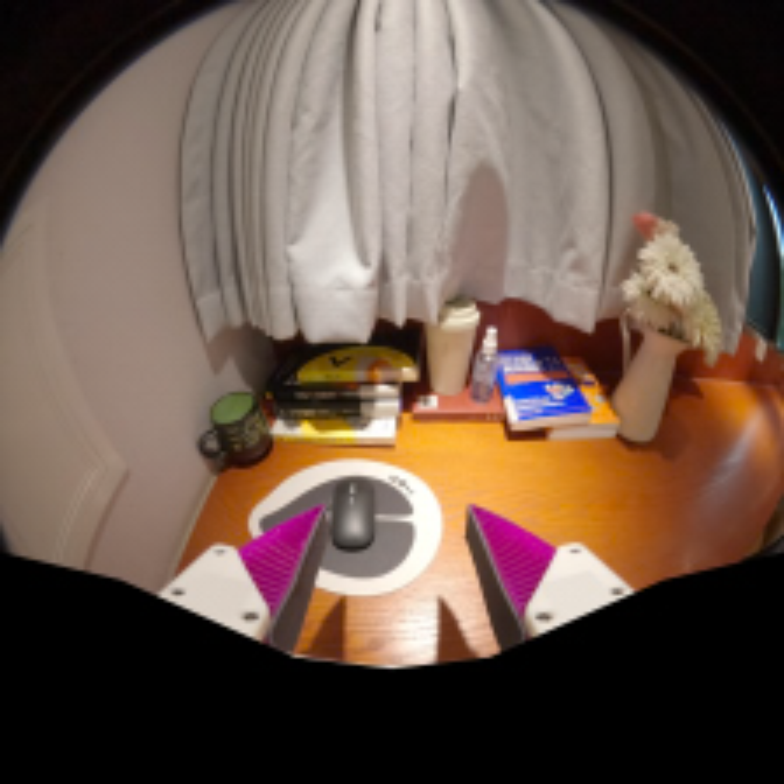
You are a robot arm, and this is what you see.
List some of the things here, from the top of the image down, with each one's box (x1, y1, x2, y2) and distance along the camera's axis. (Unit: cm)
beige tumbler: [427, 298, 480, 396], 46.6 cm
clear spray bottle: [472, 326, 497, 402], 47.6 cm
white flower vase: [612, 329, 690, 444], 39.8 cm
blue book: [497, 346, 592, 430], 49.1 cm
orange book: [546, 357, 620, 441], 43.5 cm
black book: [266, 382, 402, 406], 49.7 cm
red book: [413, 385, 504, 424], 52.8 cm
green mug: [200, 392, 273, 469], 41.7 cm
black book: [273, 399, 402, 420], 50.3 cm
gray white mouse pad: [248, 458, 441, 595], 36.0 cm
black computer mouse: [332, 476, 374, 550], 38.2 cm

